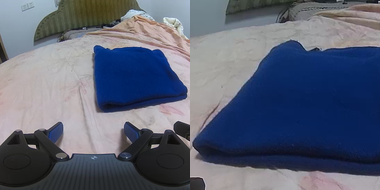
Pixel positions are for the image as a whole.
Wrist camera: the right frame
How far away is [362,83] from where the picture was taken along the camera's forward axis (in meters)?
0.274

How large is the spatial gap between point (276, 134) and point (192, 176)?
0.301ft

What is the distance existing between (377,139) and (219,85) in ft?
0.944

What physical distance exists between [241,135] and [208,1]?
4.892ft

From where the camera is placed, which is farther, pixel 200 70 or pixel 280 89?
pixel 200 70

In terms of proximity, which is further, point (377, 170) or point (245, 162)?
point (245, 162)

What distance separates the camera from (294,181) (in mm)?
200

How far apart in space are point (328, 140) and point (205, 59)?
43.7 cm

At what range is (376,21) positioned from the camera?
58.9 centimetres

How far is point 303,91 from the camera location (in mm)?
284

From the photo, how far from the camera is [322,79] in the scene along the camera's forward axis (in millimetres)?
296

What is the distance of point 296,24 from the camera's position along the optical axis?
76.9 cm

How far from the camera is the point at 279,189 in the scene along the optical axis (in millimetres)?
196

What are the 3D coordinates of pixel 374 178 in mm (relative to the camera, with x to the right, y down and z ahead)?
(70, 66, 187)

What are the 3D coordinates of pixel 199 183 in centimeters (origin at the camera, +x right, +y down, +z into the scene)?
(-6.6, 6.2, 17.8)

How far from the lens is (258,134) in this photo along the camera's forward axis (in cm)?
23.6

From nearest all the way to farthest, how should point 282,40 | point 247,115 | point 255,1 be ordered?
1. point 247,115
2. point 282,40
3. point 255,1

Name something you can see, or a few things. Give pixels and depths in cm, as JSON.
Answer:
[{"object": "dark blue knitted garment", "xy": [315, 113], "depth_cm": 24.7}]
